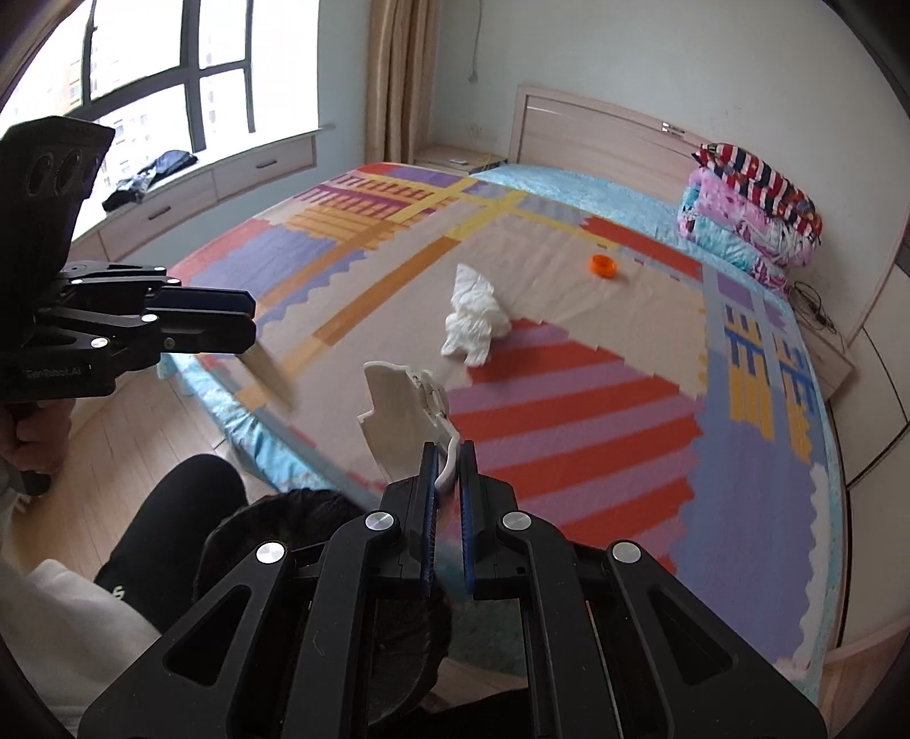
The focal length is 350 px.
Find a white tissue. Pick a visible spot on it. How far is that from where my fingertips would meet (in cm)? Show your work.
Where the fingertips would meet: at (456, 468), depth ~ 12.9 cm
White tissue: at (478, 319), depth ~ 25.6 cm
Forward = object depth - fingertip depth = 25.6 - 12.9 = 12.7 cm
Right of the fingertips ~ 1.7 cm
Down from the fingertips ~ -7.6 cm
Straight-line distance = sqrt(forward**2 + right**2 + down**2) = sqrt(12.7**2 + 1.7**2 + (-7.6)**2) = 14.9 cm
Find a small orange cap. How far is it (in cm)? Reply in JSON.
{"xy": [602, 265], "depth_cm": 34.9}
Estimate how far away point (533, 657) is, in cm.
4.6
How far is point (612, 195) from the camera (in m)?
1.428
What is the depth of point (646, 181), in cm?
146.0
